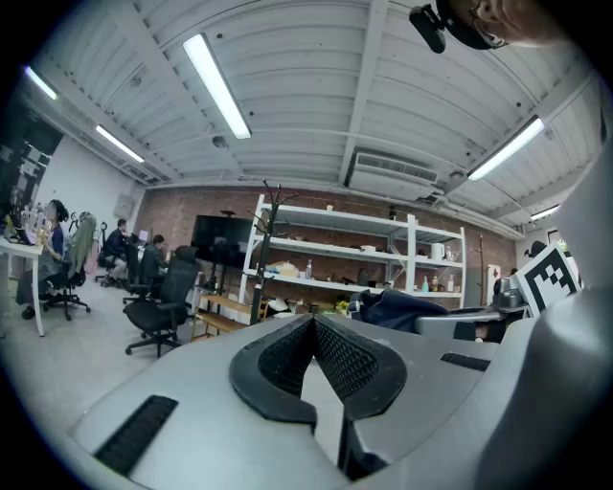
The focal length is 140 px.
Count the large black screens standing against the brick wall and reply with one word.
One

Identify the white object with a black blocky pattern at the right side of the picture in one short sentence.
It is a printed fiducial marker.

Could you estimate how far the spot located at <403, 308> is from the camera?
0.17 m, roughly.

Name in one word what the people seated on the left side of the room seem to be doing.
Working

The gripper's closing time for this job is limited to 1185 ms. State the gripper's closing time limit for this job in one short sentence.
The closing time limit is 1185 ms.

